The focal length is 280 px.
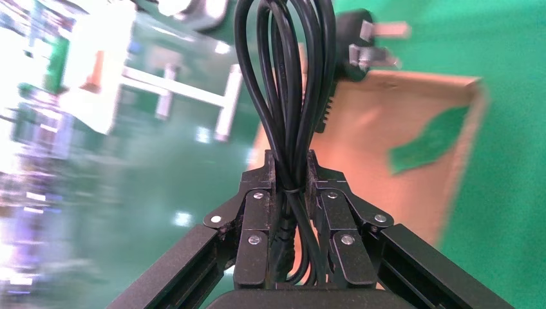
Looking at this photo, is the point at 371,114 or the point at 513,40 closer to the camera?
the point at 513,40

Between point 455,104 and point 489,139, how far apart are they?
44 mm

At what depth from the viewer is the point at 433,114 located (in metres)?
0.287

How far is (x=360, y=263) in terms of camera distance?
0.278 feet

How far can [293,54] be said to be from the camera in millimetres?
123

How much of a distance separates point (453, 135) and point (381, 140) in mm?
73

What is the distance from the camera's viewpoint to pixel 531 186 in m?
0.233

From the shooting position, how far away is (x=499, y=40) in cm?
25.5

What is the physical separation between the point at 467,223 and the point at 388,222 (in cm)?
21.1

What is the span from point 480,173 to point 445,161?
0.099 feet

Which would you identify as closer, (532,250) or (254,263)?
(254,263)

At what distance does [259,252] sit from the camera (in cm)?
8.8

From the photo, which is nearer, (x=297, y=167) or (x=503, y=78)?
(x=297, y=167)

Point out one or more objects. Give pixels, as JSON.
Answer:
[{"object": "thick black coiled power cord", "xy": [286, 84]}]

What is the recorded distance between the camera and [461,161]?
26.7 cm

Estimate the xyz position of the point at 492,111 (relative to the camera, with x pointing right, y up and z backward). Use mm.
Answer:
(200, 42, -254)

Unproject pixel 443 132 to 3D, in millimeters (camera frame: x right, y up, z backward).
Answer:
(170, 25, -279)

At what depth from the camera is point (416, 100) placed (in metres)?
0.300
